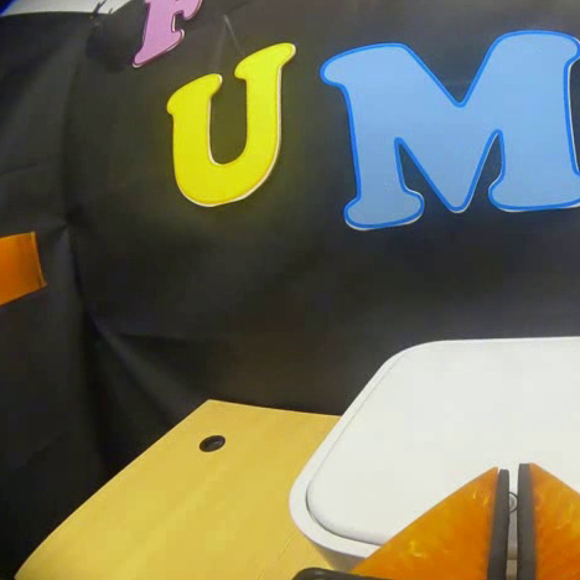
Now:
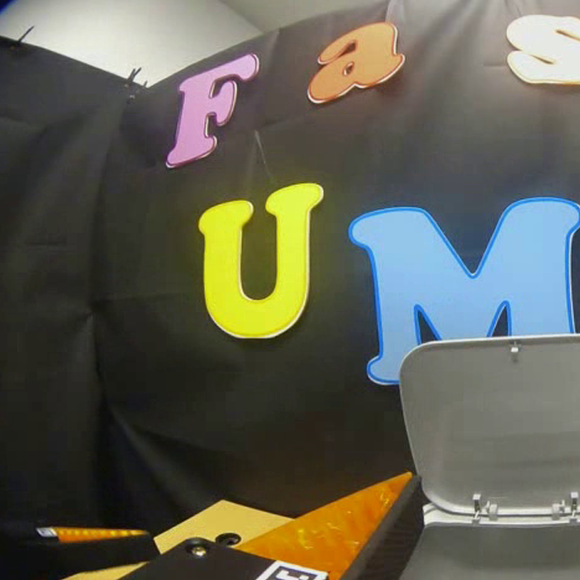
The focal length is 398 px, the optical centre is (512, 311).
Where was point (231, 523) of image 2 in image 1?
[217, 423]
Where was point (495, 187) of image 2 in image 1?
[482, 24]
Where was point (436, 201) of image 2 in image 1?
[417, 37]
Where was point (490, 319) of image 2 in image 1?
[480, 149]
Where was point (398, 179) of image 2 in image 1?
[375, 26]
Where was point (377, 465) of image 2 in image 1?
[360, 326]
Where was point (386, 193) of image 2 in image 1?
[362, 39]
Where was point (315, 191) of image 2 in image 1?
[287, 49]
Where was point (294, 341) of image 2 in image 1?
[266, 200]
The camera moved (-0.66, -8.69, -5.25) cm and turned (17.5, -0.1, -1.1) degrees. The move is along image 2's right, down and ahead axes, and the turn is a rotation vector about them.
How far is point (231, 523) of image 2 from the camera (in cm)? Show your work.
Match in image 1: (217, 423)
Lens distortion: too large to triangulate
Depth ≈ 49.3 cm
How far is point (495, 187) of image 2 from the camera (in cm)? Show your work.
Match in image 1: (482, 24)
Lens distortion: too large to triangulate
Depth ≈ 55.0 cm
